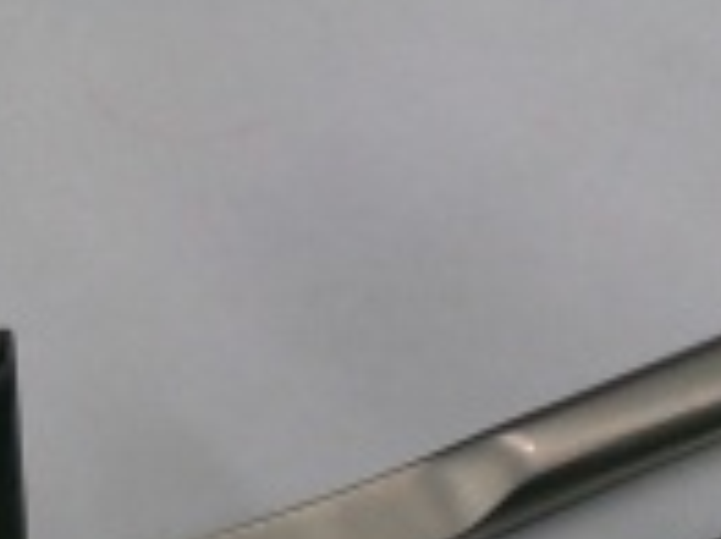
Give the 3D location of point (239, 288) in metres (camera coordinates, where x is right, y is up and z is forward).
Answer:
(-0.016, -0.003, 0.160)

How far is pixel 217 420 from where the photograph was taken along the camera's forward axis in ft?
0.480

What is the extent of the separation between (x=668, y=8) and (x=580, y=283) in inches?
2.35

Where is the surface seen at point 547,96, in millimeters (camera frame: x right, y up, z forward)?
(28, 26, 181)

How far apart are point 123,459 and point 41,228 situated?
41 mm

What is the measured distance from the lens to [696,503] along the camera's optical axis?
0.447 ft

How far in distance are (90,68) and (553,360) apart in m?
0.089

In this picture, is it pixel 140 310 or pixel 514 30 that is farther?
pixel 514 30

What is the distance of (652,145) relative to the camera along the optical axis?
0.173m

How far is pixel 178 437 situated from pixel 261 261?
0.095ft

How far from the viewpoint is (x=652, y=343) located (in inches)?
5.94

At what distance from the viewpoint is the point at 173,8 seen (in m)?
0.198

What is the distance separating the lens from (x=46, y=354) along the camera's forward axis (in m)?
0.154

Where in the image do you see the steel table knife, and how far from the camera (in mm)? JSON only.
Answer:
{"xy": [536, 470], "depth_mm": 138}

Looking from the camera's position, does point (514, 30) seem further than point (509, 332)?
Yes

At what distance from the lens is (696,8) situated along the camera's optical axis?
0.192 meters

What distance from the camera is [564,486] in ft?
0.446
